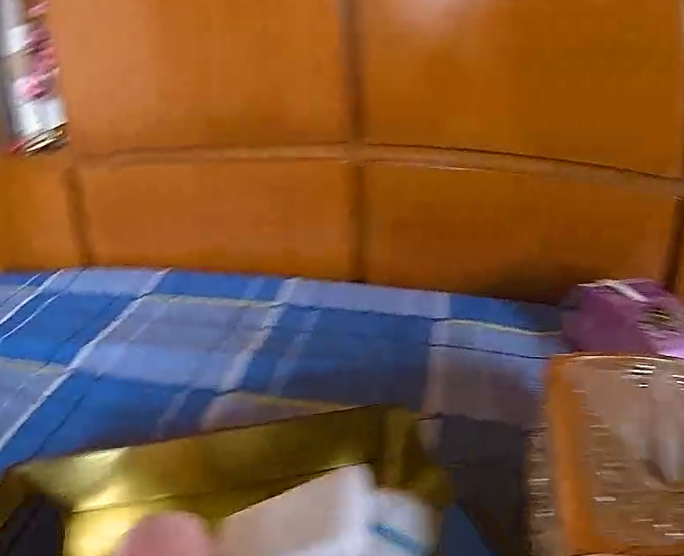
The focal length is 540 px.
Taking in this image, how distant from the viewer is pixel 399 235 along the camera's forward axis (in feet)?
2.005

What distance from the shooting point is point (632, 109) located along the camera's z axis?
1.633 feet

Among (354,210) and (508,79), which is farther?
(354,210)

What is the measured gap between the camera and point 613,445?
0.782 feet

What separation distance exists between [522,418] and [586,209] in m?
0.270

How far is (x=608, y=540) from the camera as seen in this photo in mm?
192

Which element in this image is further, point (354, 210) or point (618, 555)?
point (354, 210)

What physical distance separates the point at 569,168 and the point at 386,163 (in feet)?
0.662

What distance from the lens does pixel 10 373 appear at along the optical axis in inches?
18.40

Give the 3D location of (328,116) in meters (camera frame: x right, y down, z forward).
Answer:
(-0.010, -0.176, 0.569)

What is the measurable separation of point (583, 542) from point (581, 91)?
18.03 inches

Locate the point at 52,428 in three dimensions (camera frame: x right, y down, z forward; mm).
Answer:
(-244, 125, 396)

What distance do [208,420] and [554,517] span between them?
0.914 feet

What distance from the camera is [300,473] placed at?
356 millimetres

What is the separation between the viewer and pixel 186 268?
684 mm

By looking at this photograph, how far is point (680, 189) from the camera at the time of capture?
1.702 ft

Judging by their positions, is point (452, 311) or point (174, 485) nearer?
point (174, 485)
